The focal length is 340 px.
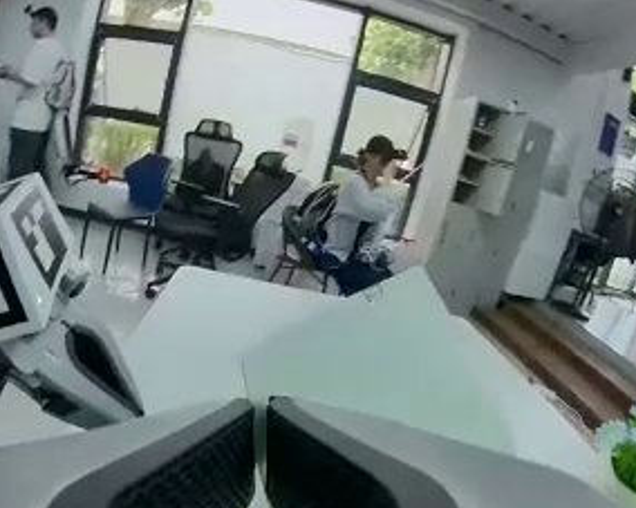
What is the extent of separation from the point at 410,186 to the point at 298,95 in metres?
1.455

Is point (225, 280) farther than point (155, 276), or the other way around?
point (155, 276)

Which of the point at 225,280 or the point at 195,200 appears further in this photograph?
the point at 195,200

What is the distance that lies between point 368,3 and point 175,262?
2.924 m

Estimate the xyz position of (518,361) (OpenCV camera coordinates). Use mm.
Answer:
(1559, 831, 2448)

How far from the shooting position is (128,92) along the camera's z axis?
280.7 cm

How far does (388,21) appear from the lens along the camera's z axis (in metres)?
2.924

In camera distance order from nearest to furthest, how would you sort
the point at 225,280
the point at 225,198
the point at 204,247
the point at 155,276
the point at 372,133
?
the point at 225,280 < the point at 204,247 < the point at 155,276 < the point at 225,198 < the point at 372,133

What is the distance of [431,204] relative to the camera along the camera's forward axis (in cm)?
303.5

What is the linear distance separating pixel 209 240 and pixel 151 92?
6.564 feet

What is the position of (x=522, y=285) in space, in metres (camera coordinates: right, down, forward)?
(2.008, 0.318, 3.144)

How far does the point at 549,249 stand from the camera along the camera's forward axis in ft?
10.054

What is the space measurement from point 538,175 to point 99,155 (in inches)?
168.16

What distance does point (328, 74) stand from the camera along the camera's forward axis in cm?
301.0

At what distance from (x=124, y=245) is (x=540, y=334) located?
355.8 cm

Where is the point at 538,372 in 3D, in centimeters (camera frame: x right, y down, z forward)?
(160.0, 85.5, 223.2)

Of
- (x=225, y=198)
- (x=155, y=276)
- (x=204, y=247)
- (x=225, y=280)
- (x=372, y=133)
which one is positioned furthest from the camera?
(x=372, y=133)

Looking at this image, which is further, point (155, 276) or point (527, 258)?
point (527, 258)

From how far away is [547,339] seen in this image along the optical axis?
2552 mm

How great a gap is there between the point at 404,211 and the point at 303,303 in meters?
3.005

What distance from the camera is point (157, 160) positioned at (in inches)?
88.08

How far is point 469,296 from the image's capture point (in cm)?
311.3

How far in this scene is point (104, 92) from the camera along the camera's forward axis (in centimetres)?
276.8
